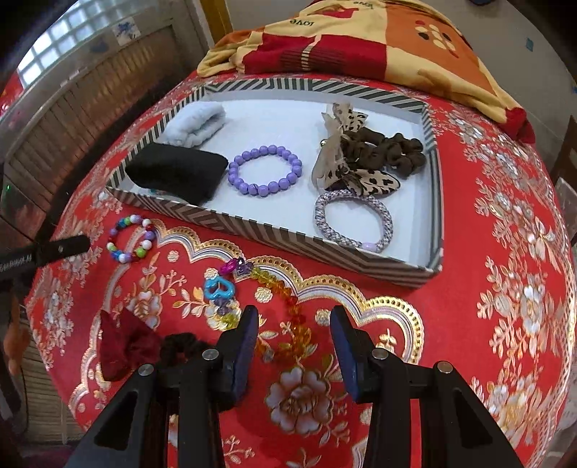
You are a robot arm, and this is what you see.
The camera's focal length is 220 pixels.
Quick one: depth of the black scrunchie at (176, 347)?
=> 4.9 inches
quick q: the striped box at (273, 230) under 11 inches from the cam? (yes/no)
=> yes
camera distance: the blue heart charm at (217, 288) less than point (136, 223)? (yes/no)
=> yes
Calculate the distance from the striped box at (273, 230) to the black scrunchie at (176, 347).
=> 4.0 inches
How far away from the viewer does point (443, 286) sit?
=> 5.4 inches
